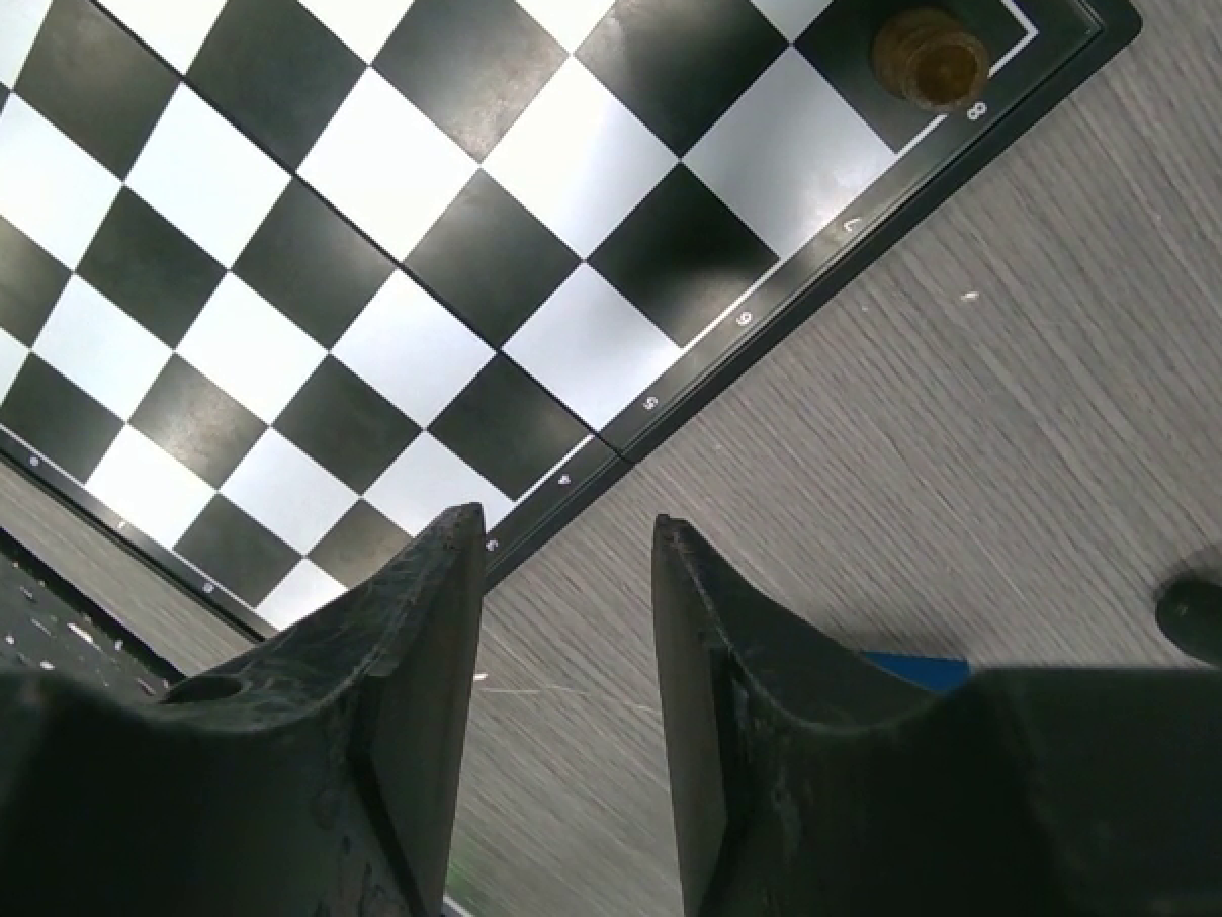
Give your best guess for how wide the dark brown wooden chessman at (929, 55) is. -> 1.5 cm
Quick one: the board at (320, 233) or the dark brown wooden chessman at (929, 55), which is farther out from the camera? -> The board
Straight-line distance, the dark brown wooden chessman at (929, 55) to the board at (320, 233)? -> 13.9 cm
